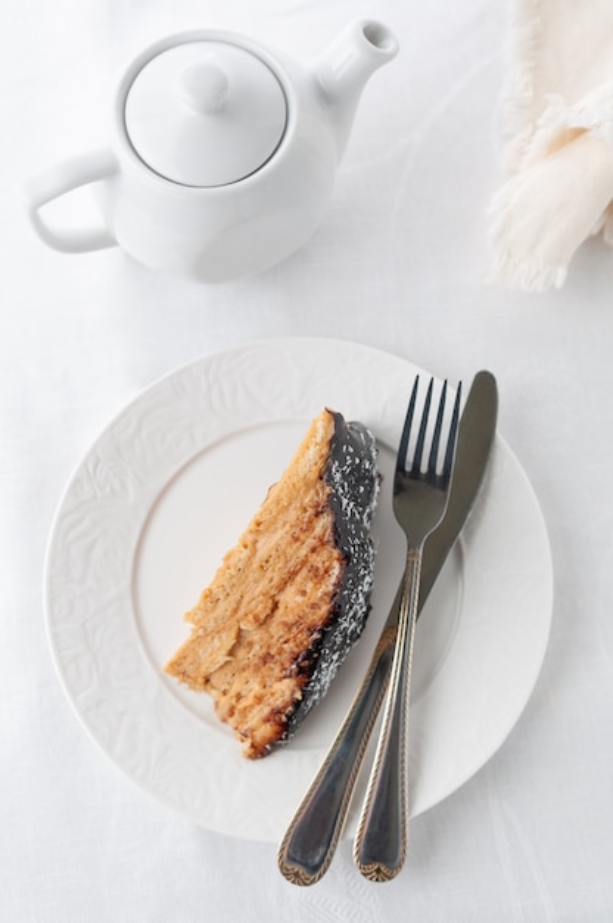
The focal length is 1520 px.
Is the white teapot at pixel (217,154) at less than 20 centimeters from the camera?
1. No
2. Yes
1. No
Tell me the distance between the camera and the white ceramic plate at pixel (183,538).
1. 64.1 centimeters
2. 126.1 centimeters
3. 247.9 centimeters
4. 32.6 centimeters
1. 64.1 centimeters
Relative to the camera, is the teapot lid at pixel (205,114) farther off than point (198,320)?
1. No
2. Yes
1. No
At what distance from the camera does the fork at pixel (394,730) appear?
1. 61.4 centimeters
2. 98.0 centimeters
1. 61.4 centimeters
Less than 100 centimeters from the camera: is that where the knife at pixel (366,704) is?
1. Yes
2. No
1. Yes
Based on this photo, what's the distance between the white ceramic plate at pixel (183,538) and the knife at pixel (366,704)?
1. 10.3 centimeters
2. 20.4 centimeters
1. 10.3 centimeters
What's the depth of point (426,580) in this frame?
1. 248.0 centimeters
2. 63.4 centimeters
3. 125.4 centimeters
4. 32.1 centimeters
2. 63.4 centimeters
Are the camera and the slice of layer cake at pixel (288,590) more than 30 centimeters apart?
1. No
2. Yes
2. Yes
